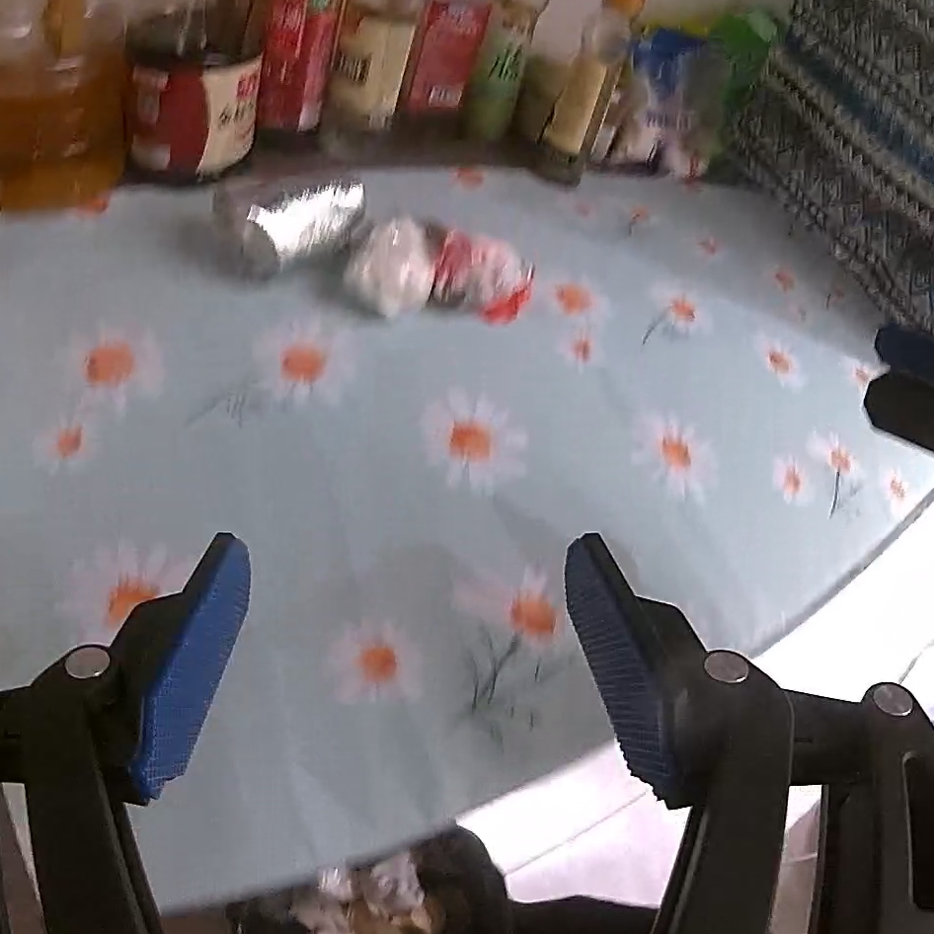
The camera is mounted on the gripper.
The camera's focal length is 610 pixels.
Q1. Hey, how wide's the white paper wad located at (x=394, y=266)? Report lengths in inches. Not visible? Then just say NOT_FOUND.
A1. 2.0 inches

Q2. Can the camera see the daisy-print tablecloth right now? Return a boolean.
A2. True

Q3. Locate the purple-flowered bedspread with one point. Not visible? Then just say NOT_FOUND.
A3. NOT_FOUND

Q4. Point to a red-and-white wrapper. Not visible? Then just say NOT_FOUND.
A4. (x=483, y=275)

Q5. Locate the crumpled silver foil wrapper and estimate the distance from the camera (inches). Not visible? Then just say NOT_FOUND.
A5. (x=289, y=221), 13.1 inches

